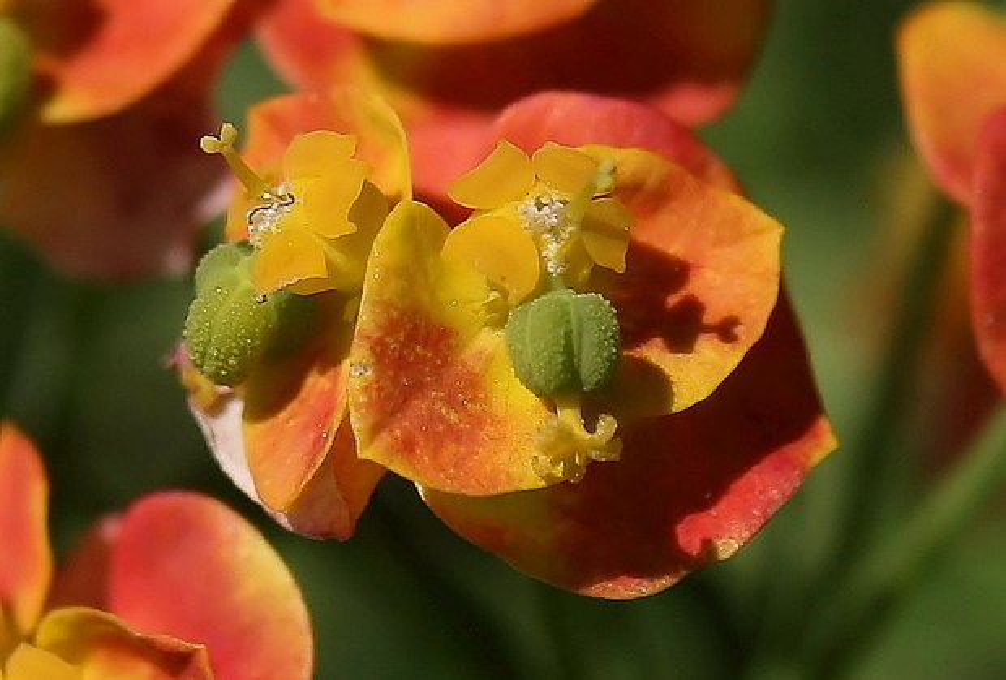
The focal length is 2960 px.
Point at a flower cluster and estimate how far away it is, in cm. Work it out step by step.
Pixel: (510, 338)
Edges: (198, 270), (826, 421)
Size in the image = sqrt((826 - 198)**2 + (421 - 270)**2) = 646 px
True size ~ 1.6 cm
Distance from the camera = focal length * true size / size in the image = 2960 * 1.6 / 646 = 7.3 cm
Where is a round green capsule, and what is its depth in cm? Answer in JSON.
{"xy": [239, 318], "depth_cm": 7.4}
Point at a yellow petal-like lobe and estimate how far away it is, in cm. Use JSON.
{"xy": [437, 369], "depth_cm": 7.3}
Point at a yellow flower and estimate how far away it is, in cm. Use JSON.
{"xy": [539, 219], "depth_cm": 7.4}
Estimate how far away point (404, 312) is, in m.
0.073
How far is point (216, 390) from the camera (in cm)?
7.6
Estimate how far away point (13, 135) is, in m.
0.087
